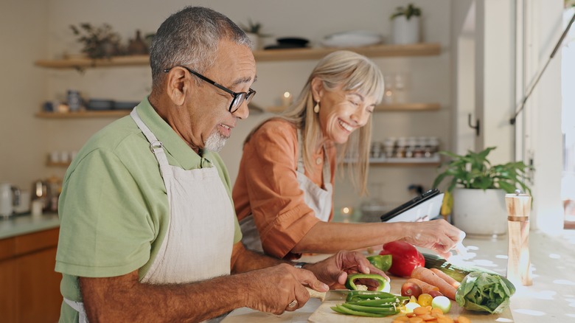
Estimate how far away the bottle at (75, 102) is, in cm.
424.2
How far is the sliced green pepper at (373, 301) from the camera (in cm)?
99.1
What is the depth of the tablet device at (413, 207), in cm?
156.1
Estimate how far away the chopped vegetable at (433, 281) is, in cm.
114.8
